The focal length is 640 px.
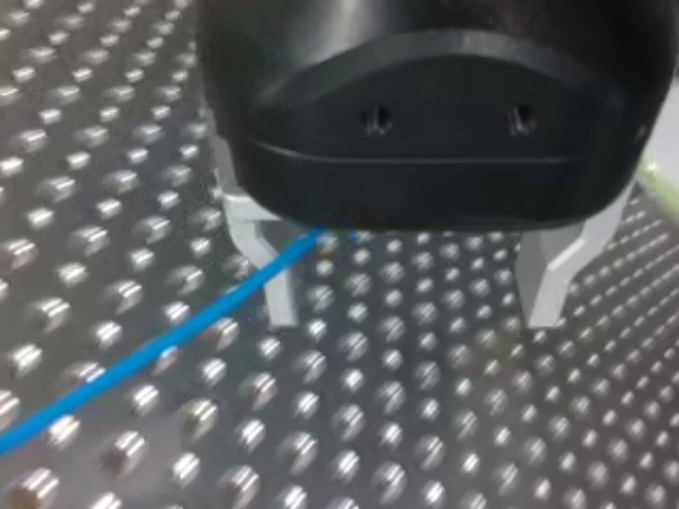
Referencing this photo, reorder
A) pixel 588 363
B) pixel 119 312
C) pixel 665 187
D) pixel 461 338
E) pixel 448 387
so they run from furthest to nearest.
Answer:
pixel 665 187 → pixel 588 363 → pixel 461 338 → pixel 448 387 → pixel 119 312

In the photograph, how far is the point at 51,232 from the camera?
0.592ft

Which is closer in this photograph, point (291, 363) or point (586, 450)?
point (291, 363)

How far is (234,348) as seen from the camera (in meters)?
0.184

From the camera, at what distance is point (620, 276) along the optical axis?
338 mm

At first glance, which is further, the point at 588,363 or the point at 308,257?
the point at 588,363

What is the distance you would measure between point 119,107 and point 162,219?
0.052m

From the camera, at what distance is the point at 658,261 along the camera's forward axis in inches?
14.77

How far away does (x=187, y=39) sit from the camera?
0.282 m

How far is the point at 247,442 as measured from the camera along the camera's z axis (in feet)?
0.546

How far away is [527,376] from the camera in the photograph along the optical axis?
0.795 feet

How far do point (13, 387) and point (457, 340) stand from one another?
0.146 metres

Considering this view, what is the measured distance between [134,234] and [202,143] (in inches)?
2.24

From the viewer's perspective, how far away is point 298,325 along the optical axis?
202 millimetres

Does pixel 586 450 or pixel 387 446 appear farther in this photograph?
pixel 586 450

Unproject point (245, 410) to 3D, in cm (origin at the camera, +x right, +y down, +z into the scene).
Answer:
(-2.5, 4.2, 17.2)

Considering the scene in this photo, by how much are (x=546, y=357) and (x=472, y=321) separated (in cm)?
3.6

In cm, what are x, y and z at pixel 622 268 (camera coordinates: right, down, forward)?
(15.4, 0.7, 34.5)

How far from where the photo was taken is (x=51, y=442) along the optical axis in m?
0.144

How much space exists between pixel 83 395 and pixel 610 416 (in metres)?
0.196

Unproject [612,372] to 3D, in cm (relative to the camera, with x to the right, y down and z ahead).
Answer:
(11.7, 5.1, 27.3)

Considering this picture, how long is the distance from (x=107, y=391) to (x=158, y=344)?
0.017 m

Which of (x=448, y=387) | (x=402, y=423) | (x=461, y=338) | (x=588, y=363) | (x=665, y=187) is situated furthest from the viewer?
(x=665, y=187)
